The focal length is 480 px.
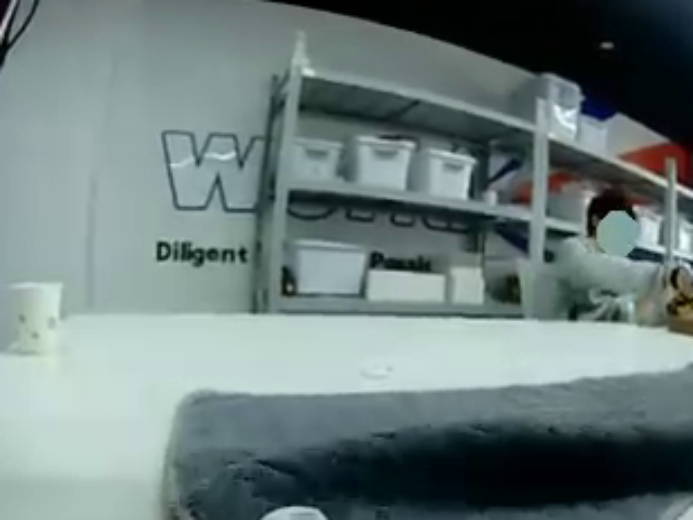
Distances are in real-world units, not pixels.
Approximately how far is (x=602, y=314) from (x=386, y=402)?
160.4 centimetres

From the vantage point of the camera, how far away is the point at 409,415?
330 millimetres

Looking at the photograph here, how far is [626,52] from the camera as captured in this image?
287.3 cm

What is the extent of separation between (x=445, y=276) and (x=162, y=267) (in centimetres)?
164.8

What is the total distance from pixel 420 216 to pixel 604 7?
6.249 feet

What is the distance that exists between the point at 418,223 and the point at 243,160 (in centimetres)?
119.4

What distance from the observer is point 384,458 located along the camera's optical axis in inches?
8.73

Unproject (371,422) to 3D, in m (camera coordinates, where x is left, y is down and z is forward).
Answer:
(-0.016, 0.109, 0.307)

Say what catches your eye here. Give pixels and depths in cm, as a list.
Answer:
- towel (463, 503): 19.3 cm
- paper cup (34, 314): 48.7 cm

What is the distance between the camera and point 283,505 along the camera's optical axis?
7.02 inches

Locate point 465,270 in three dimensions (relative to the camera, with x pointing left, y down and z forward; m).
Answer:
(-0.712, 0.053, 2.808)

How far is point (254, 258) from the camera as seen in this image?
2.744 m

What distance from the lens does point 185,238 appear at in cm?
260.4

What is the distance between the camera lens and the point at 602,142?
9.881 ft

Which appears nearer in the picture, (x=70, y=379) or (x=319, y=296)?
(x=70, y=379)

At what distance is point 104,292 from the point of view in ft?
7.917

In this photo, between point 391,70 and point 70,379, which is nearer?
point 70,379

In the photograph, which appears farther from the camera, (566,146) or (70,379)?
(566,146)
